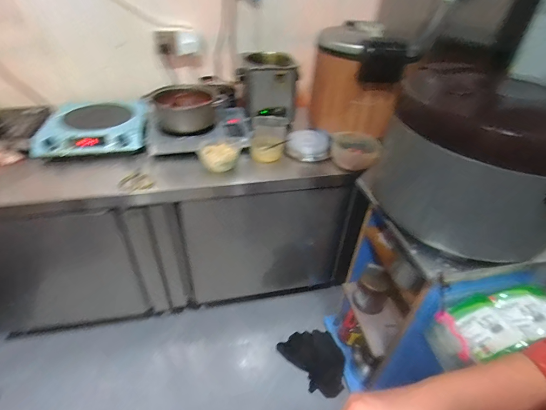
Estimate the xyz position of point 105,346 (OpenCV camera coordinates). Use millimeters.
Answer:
(-756, 639, 1398)

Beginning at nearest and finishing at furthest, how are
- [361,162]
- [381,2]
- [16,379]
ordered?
[361,162], [16,379], [381,2]

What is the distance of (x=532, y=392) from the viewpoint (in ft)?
0.977

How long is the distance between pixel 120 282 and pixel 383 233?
3.968 feet

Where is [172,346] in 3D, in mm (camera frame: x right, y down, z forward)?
(-460, 645, 1416)

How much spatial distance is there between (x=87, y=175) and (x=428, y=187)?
1195mm

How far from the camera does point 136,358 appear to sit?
137.4cm

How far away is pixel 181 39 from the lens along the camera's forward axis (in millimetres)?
1370

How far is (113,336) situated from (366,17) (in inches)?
88.47

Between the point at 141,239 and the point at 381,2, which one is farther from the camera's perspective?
the point at 381,2

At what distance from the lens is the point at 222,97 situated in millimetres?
1213

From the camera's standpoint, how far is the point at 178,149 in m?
1.196

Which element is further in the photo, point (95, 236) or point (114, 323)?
point (114, 323)

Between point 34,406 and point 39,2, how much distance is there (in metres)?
1.564

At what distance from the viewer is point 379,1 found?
1746 mm

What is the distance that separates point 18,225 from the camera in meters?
1.248

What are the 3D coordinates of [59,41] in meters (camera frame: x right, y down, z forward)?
(-0.875, -0.671, 1.274)

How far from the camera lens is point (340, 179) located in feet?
3.733

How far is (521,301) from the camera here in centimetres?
78.5

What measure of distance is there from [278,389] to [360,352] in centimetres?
38.5

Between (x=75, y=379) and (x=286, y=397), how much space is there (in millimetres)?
888

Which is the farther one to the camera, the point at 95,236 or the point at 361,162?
the point at 95,236

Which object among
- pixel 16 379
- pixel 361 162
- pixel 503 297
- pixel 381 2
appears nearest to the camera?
pixel 503 297
